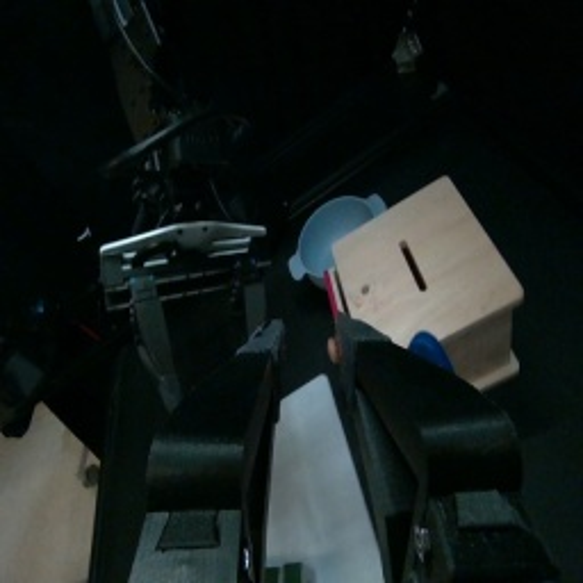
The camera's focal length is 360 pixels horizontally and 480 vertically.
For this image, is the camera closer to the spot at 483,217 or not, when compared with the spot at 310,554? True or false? False.
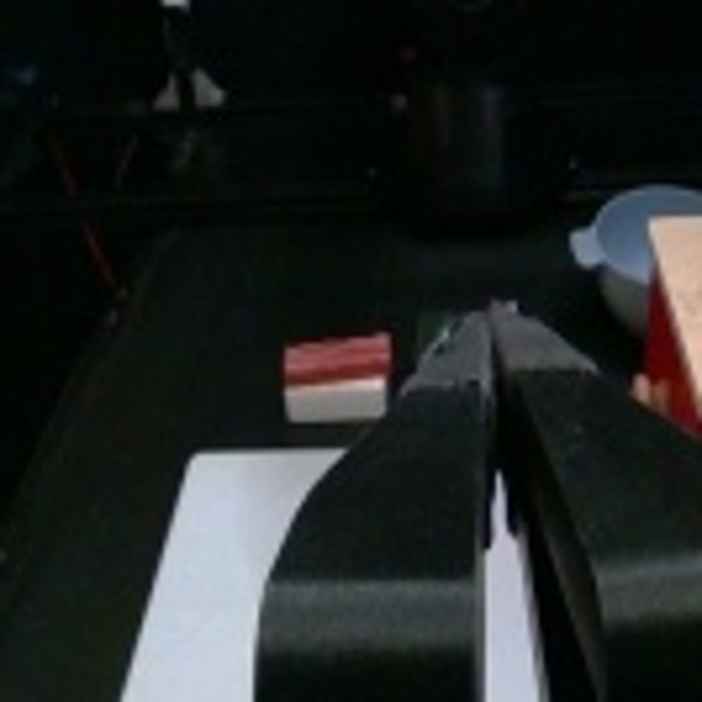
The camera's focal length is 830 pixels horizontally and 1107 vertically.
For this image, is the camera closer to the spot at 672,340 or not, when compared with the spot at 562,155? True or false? True.
